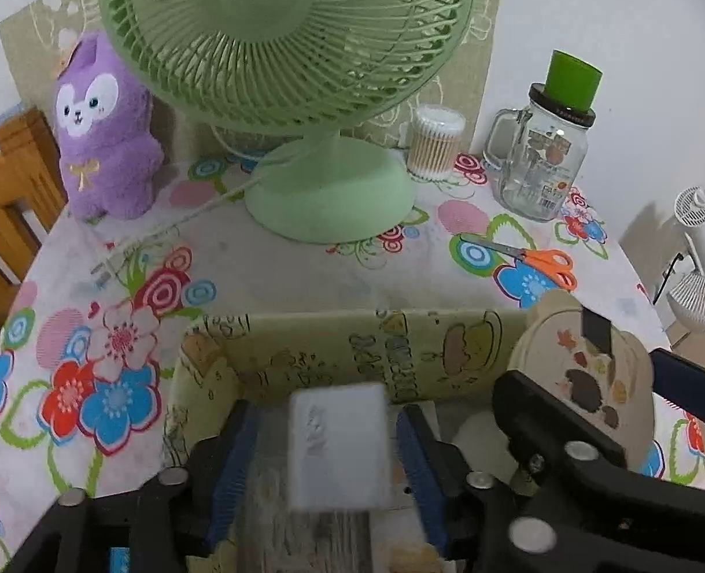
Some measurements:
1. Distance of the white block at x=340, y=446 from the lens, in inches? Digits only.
3.6
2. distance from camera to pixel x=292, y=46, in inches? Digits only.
5.9
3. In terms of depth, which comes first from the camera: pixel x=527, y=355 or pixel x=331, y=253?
pixel x=527, y=355
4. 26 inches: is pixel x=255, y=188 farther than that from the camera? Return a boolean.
False
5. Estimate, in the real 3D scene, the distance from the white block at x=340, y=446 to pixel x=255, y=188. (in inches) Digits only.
12.0
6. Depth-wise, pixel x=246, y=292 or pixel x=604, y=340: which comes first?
pixel x=604, y=340
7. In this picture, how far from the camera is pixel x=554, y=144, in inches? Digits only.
11.4
